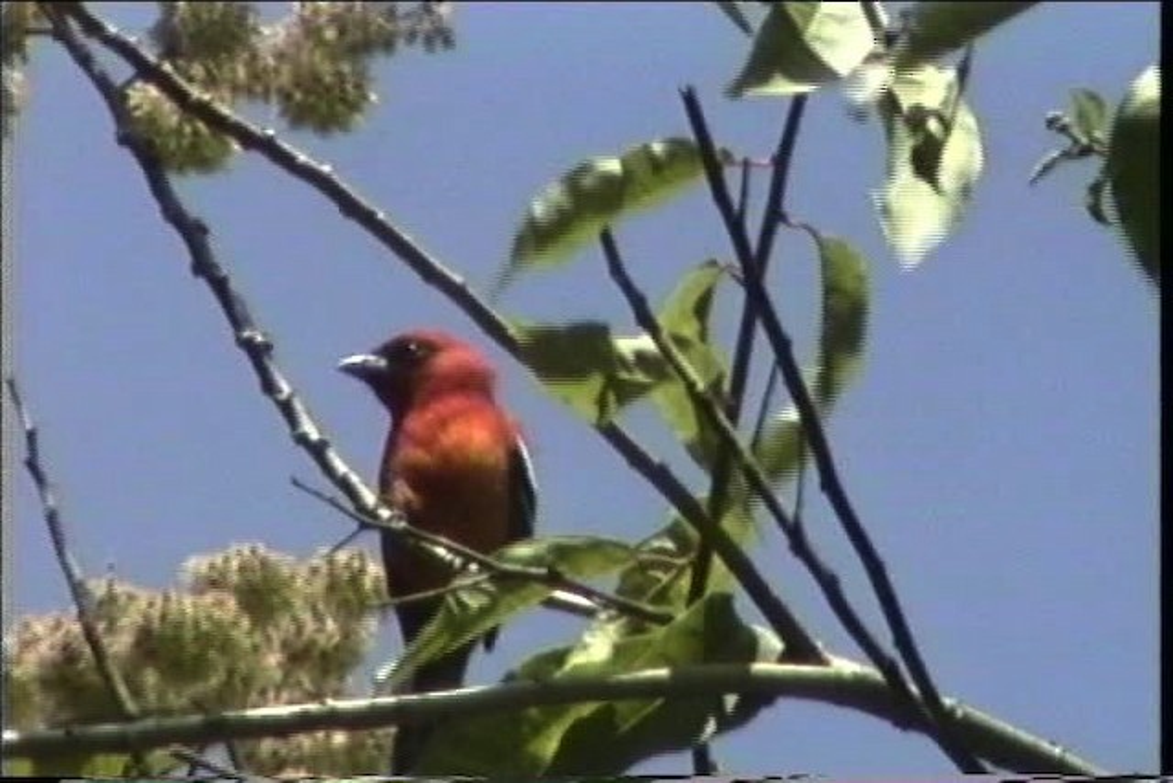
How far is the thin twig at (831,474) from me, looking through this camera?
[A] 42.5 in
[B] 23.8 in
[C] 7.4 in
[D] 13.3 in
A

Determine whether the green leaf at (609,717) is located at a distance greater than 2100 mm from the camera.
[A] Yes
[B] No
B

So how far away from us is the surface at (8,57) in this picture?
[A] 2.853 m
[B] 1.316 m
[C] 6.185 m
B

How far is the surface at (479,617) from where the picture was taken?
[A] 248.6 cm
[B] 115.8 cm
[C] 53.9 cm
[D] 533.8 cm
B

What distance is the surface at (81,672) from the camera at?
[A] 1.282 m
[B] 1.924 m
A

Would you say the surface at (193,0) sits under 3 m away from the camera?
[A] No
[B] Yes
B

